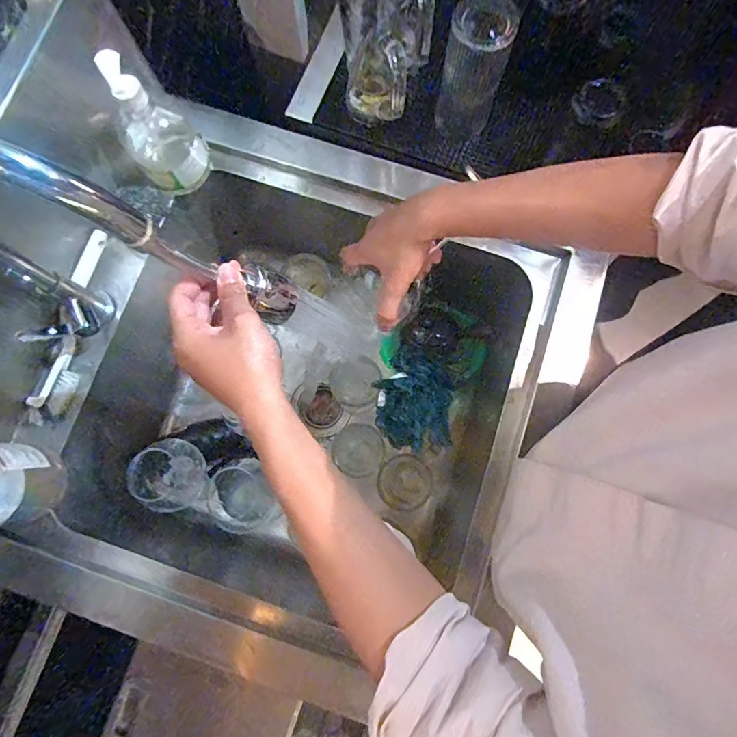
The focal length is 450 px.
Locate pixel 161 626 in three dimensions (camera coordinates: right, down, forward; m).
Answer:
(-0.230, 0.287, 0.502)

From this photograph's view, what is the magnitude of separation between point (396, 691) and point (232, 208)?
71.5 centimetres

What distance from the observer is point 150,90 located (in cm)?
57.8

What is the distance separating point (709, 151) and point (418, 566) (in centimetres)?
35.2

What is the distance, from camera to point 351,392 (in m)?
0.791

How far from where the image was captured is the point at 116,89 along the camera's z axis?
473 millimetres

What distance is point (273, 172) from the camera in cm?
61.2

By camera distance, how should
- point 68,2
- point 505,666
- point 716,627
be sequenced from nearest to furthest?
point 716,627 → point 505,666 → point 68,2

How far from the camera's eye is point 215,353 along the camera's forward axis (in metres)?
0.336

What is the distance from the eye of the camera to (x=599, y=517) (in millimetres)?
313

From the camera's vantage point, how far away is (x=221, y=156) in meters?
0.611

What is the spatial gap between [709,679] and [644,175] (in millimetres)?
316

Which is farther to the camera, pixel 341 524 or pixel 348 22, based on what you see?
pixel 348 22

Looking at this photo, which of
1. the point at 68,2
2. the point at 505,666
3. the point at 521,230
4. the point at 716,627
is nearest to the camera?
the point at 716,627

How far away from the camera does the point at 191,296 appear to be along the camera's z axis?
1.199 ft

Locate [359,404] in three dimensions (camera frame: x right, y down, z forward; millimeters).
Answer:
(-15, 62, 786)

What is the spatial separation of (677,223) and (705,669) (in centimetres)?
26.6

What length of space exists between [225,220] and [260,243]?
68 millimetres

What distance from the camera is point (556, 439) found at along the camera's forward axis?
15.34 inches

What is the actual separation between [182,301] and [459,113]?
0.447m

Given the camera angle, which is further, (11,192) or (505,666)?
(11,192)

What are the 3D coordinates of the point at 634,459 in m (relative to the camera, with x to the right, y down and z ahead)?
(0.180, 0.061, 0.306)

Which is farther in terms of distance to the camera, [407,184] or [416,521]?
[416,521]
